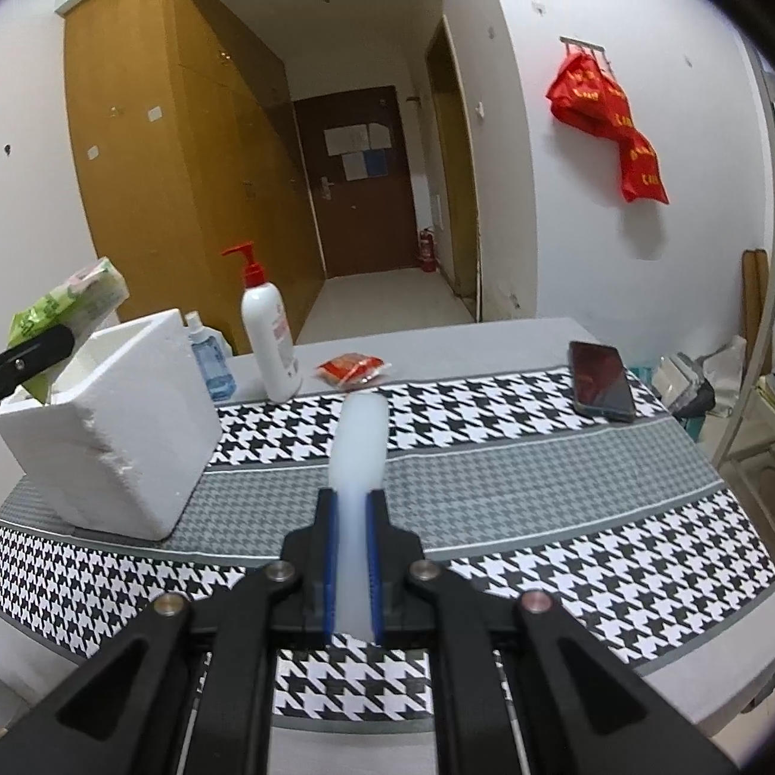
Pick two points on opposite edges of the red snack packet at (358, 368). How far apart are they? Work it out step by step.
True size ≈ 8.4 cm
Edges: (323, 380), (383, 360)
Apparent size = √((383 - 323)² + (380 - 360)²) = 63 px
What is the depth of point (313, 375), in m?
0.504
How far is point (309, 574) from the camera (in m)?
0.077
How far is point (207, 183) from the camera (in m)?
1.285
